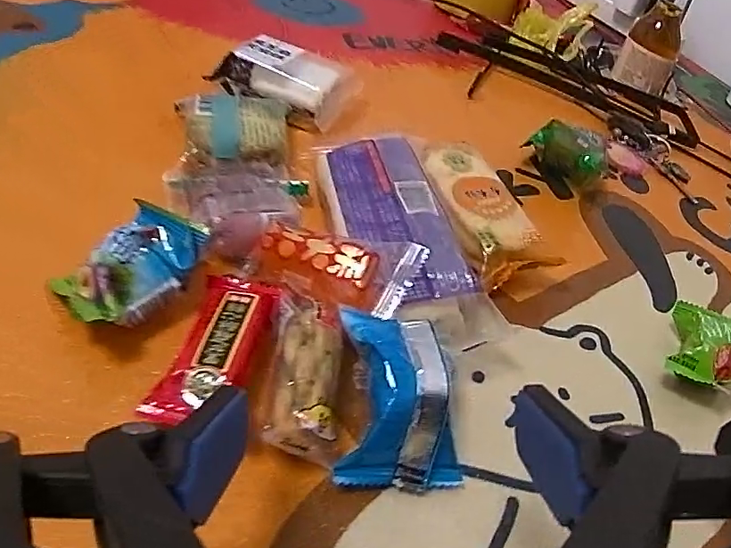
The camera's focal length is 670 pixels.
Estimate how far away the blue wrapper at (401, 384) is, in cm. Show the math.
Real span ≈ 5.5 cm
Edges: (397, 487), (405, 320)
Apparent span = √((405 − 397)² + (487 − 320)²) = 167 px
Distance = focal length × real span ÷ apparent span = 670 × 5.5 ÷ 167 = 22.1 cm
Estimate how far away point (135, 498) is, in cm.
7.7
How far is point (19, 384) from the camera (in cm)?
19.3
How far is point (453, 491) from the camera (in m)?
0.211
